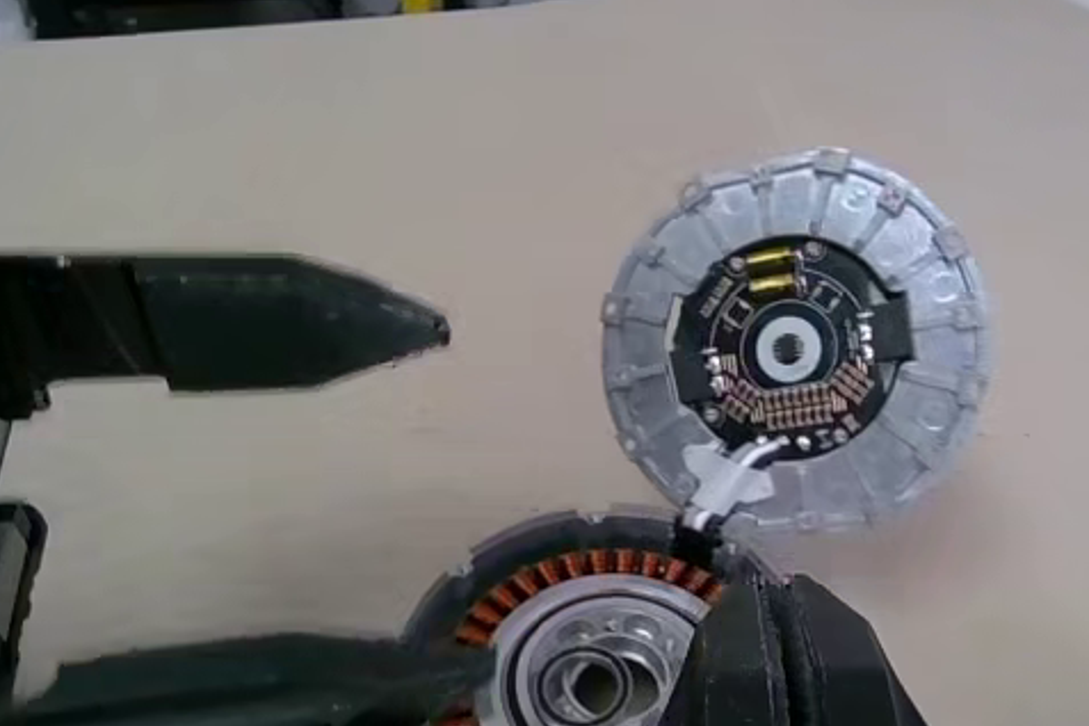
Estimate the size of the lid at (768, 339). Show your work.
Real span ≈ 8.9 cm
Edges: (606, 339), (987, 339)
Span in the image = 987 - 606 = 381 px
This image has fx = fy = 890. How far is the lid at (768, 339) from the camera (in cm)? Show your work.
Distance from the camera = focal length · real span / span in the image = 890 · 8.9 / 381 = 20.8 cm
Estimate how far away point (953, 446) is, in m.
0.20
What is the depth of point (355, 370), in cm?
17.5
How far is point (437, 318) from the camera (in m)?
0.17
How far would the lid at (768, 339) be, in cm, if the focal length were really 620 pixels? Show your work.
Distance from the camera = focal length · real span / span in the image = 620 · 8.9 / 381 = 14.5 cm
